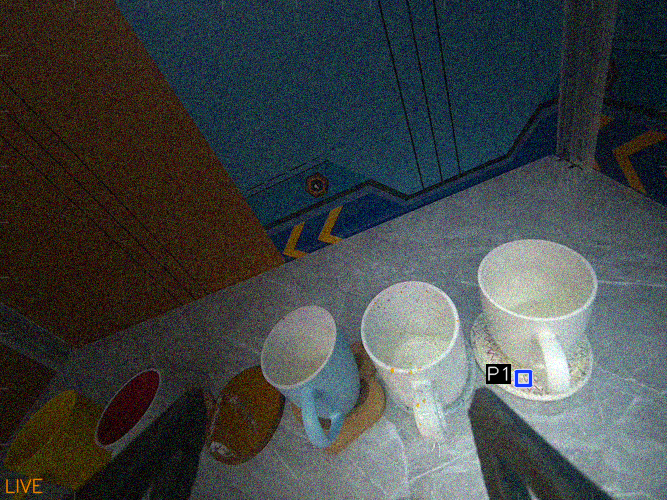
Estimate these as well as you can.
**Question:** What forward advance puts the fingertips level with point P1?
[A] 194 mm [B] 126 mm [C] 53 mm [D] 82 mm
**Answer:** B

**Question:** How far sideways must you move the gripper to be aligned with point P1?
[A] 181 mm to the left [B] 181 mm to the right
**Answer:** B

